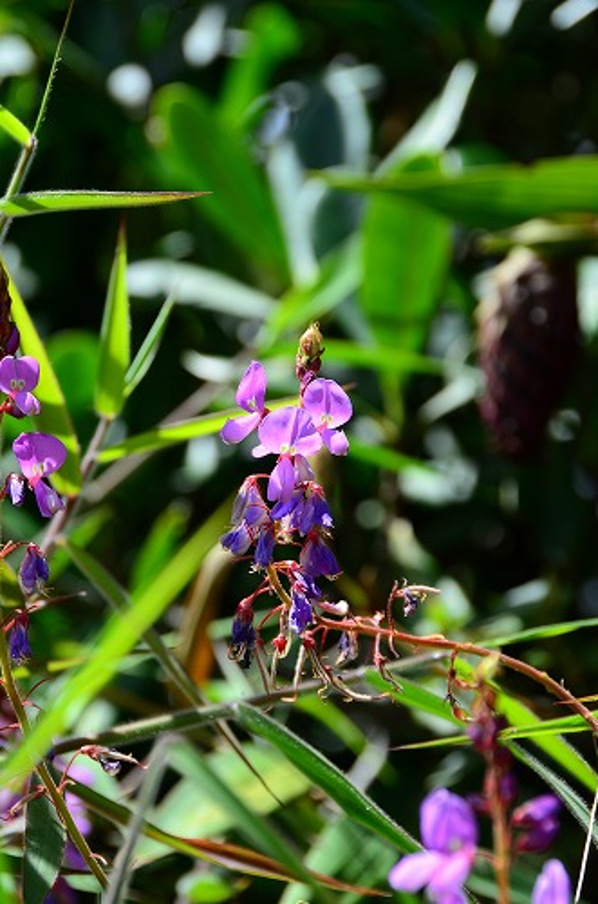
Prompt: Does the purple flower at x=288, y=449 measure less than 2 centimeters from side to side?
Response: yep

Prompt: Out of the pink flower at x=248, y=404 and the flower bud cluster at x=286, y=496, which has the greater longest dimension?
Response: the flower bud cluster

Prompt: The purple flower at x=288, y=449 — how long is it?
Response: 1.2 centimeters

